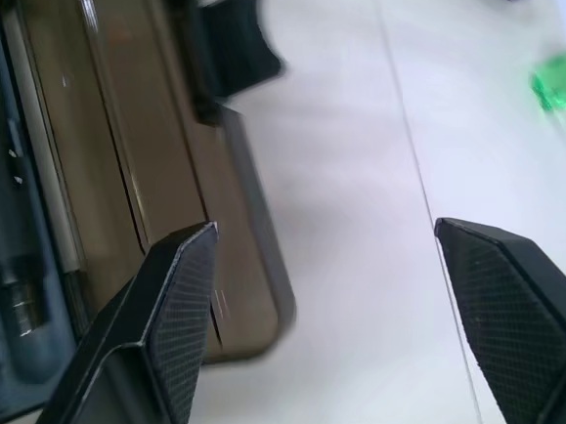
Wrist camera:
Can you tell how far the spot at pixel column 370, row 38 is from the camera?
From where the picture was taken, the spot at pixel column 370, row 38 is about 334 mm away.
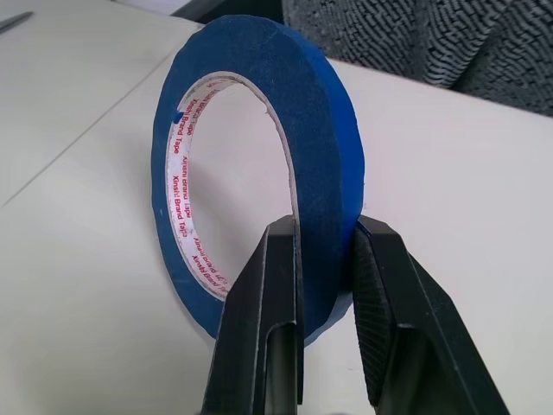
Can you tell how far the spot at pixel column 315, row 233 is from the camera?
From where the picture was taken, the spot at pixel column 315, row 233 is about 84 mm away.
